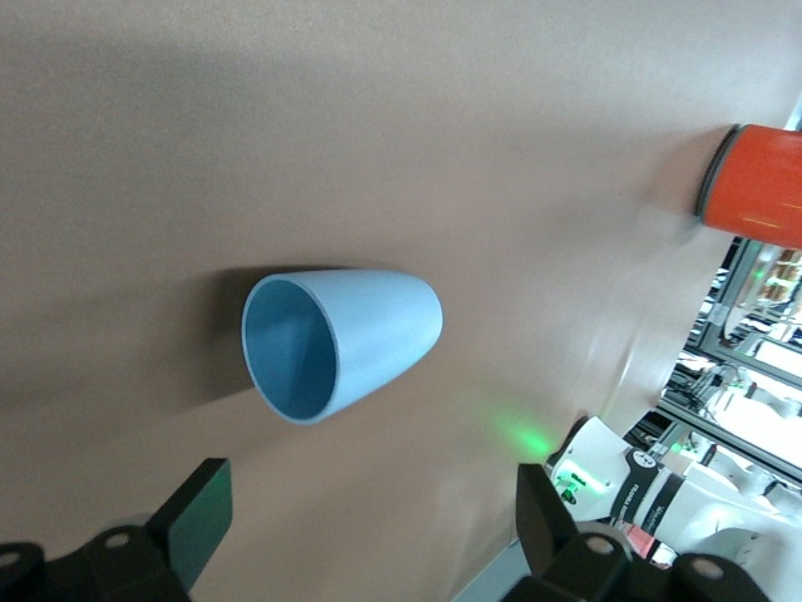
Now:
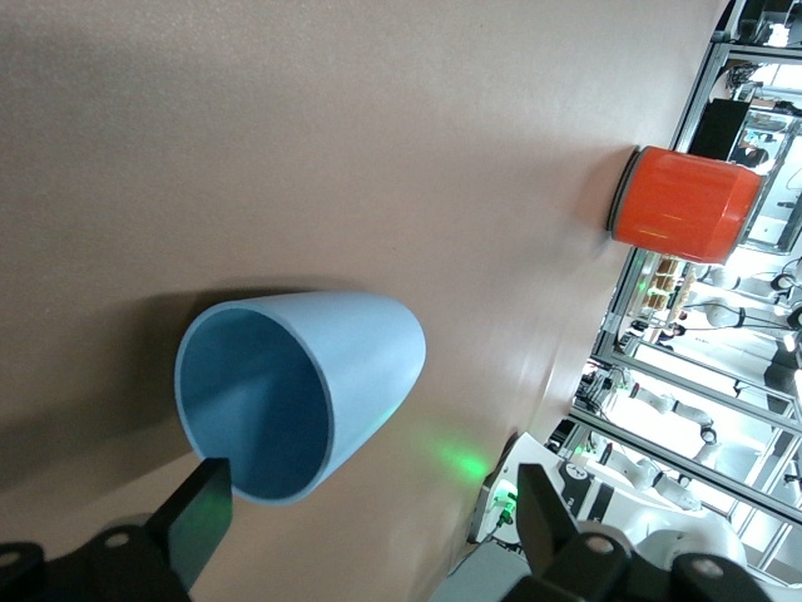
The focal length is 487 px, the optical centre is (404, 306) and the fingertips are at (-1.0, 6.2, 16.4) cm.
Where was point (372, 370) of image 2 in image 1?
[383, 333]
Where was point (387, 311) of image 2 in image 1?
[407, 287]
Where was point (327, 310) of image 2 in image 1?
[351, 285]
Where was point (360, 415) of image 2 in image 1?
[368, 369]
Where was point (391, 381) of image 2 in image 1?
[402, 345]
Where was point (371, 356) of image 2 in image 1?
[384, 324]
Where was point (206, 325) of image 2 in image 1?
[261, 291]
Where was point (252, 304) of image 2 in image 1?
[290, 276]
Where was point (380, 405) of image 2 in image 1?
[389, 363]
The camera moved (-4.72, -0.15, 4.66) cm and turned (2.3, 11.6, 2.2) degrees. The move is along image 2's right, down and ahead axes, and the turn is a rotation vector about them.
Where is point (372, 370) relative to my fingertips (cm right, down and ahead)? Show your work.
In image 1: (383, 333)
Lens distortion: small
Without the rotation = (383, 333) rotated by (-2.3, -11.6, -2.2) degrees = (283, 357)
Disparity in x = 283 - 372 = -89 px
Pixels from centre = 283 - 404 = -121 px
Depth = (focal length * move right - pixels from centre * move ahead) / disparity = (487 * (-4.72) - (-121) * 4.66) / (-89) = (-2298.64 - (-563.86)) / (-89) = -1734.78 / (-89) = 19.5 cm
Right of the camera = (x - centre x) * depth / focal length = (372 - 404) * 19.5 / 487 = -1.3 cm
Down from the camera = (y - centre y) * depth / focal length = (370 - 306) * 19.5 / 487 = 2.6 cm
From the fingertips = (right, down, depth) - fingertips = (-1.3, 2.6, 19.5) - (-1.0, 6.2, 16.4) = (-0.3, -3.6, 3.1) cm
If I closed now, would that point be between the fingertips? no
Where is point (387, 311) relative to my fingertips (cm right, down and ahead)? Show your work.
In image 1: (407, 287)
Lens distortion: small
Without the rotation = (407, 287) rotated by (-2.3, -11.6, -2.2) degrees = (307, 308)
Disparity in x = 307 - 387 = -80 px
Pixels from centre = 307 - 404 = -97 px
Depth = (focal length * move right - pixels from centre * move ahead) / disparity = (487 * (-4.72) - (-97) * 4.66) / (-80) = (-2298.64 - (-452.02)) / (-80) = -1846.62 / (-80) = 23.1 cm
Right of the camera = (x - centre x) * depth / focal length = (387 - 404) * 23.1 / 487 = -0.8 cm
Down from the camera = (y - centre y) * depth / focal length = (311 - 306) * 23.1 / 487 = 0.2 cm
From the fingertips = (right, down, depth) - fingertips = (-0.8, 0.2, 23.1) - (-1.0, 6.2, 16.4) = (0.2, -6.0, 6.7) cm
If I closed now, would that point be between the fingertips? no
